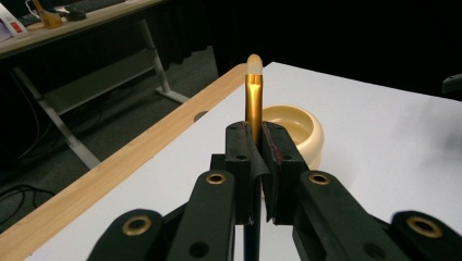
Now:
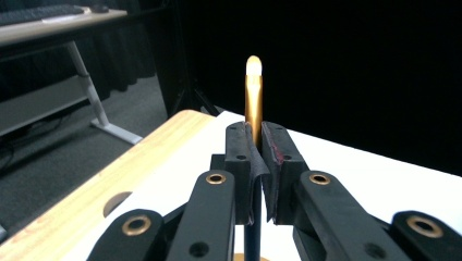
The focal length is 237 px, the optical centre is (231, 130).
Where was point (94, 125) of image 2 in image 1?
[158, 92]
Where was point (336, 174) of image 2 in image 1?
[353, 99]
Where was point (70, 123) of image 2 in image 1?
[139, 91]
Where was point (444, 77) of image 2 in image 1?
out of view
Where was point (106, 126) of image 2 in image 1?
[168, 93]
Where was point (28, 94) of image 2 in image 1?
[112, 64]
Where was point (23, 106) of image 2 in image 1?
[108, 74]
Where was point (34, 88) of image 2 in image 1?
[115, 60]
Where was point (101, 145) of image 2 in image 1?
[165, 108]
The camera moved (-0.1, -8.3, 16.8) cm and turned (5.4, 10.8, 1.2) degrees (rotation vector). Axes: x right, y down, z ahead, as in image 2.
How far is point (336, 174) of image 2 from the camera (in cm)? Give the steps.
In image 1: (353, 99)
Lens distortion: small
With the camera's turn undone = (353, 99) rotated by (-5.4, -10.8, -1.2) degrees = (300, 121)
Parallax in y = 121 − 174 = -53 px
Pixels from centre = 121 − 130 = -9 px
Depth = (focal length × move down − pixels from centre × move ahead) ÷ parallax = (237 × (-8.3) − (-9) × 16.8) ÷ (-53) = (-1967.1 − (-151.2)) ÷ (-53) = -1815.9 ÷ (-53) = 34.3 cm
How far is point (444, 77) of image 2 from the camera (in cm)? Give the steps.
In image 1: out of view, so can't triangulate
Estimated depth ≈ 65.3 cm
